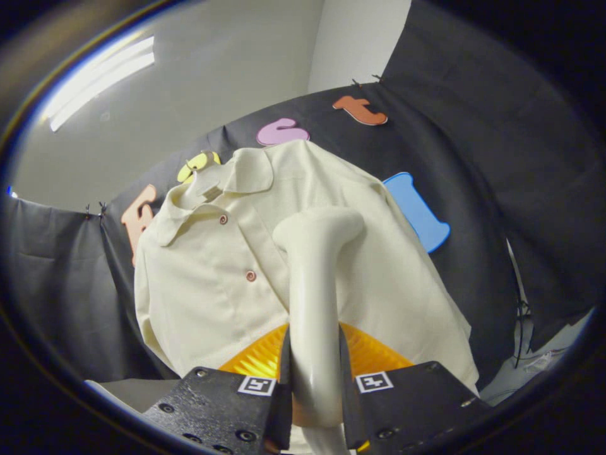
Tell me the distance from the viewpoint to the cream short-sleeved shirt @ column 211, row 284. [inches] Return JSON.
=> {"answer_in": 10}
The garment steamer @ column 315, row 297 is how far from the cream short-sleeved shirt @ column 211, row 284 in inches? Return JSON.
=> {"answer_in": 7}
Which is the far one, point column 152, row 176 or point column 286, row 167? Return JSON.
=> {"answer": "point column 152, row 176"}
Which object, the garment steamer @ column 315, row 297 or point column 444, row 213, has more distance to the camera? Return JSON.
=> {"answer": "point column 444, row 213"}
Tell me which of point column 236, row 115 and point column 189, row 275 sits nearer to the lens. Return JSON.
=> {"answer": "point column 189, row 275"}
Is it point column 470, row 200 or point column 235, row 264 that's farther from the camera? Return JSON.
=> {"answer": "point column 470, row 200"}
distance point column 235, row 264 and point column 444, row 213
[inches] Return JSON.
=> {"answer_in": 26}
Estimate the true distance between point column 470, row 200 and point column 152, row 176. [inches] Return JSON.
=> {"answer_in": 53}
